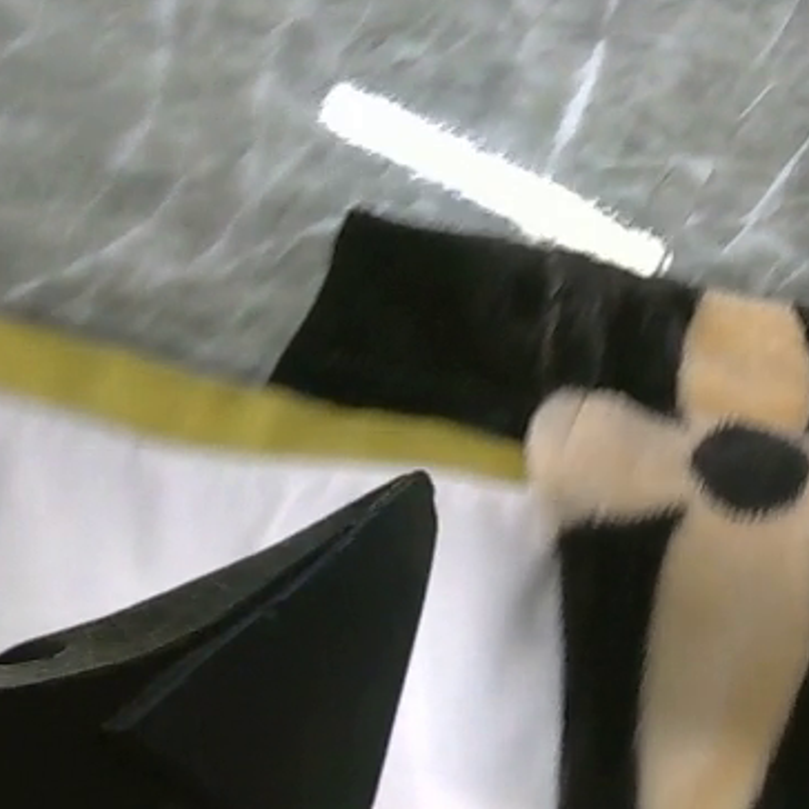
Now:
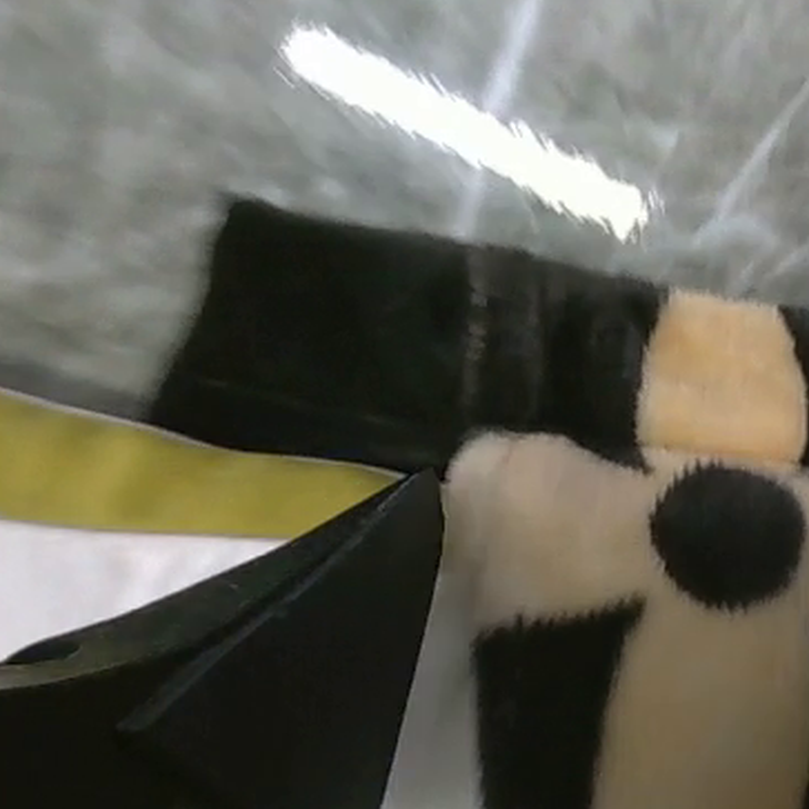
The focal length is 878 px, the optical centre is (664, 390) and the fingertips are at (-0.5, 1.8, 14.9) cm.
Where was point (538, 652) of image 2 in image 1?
[604, 544]
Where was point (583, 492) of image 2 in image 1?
[638, 433]
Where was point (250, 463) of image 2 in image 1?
[368, 413]
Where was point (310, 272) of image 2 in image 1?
[412, 269]
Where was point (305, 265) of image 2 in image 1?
[408, 263]
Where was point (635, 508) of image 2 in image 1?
[679, 447]
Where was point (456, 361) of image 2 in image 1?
[534, 339]
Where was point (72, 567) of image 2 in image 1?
[234, 492]
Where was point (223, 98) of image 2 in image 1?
[340, 132]
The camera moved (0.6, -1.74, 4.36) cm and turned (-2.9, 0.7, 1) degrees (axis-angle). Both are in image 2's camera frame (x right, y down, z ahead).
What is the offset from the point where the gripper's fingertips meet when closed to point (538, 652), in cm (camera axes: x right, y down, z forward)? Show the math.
Same point in image 1: (604, 544)
Lens distortion: small
Corrected for the turn = (604, 544) rotated by (2.9, -0.7, -1) degrees = (596, 500)
Disparity in y = 500 - 652 = -152 px
Pixels from centre = 500 - 390 = 110 px
Depth = (focal length · move down - pixels from centre · move ahead) / disparity = (878 · (-1.74) - 110 · 4.36) / (-152) = (-1527.72 - 479.6) / (-152) = -2007.32 / (-152) = 13.2 cm
Right of the camera = (x - centre x) · depth / focal length = (538 - 664) · 13.2 / 878 = -1.9 cm
Down from the camera = (y - centre y) · depth / focal length = (652 - 390) · 13.2 / 878 = 3.9 cm
From the fingertips = (right, down, depth) - fingertips = (-1.9, 3.9, 13.2) - (-0.5, 1.8, 14.9) = (-1.4, 2.1, -1.7) cm
Between the fingers? maybe
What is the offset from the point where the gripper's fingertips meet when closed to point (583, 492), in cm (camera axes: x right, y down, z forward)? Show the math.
Same point in image 1: (638, 433)
Lens distortion: small
Corrected for the turn = (638, 433) rotated by (2.9, -0.7, -1) degrees = (628, 389)
Disparity in y = 389 - 492 = -103 px
Pixels from centre = 389 - 390 = -1 px
Depth = (focal length · move down - pixels from centre · move ahead) / disparity = (878 · (-1.74) - (-1) · 4.36) / (-103) = (-1527.72 - (-4.36)) / (-103) = -1523.36 / (-103) = 14.8 cm
Right of the camera = (x - centre x) · depth / focal length = (583 - 664) · 14.8 / 878 = -1.4 cm
Down from the camera = (y - centre y) · depth / focal length = (492 - 390) · 14.8 / 878 = 1.7 cm
From the fingertips = (right, down, depth) - fingertips = (-1.4, 1.7, 14.8) - (-0.5, 1.8, 14.9) = (-0.9, -0.1, -0.1) cm
Between the fingers? yes
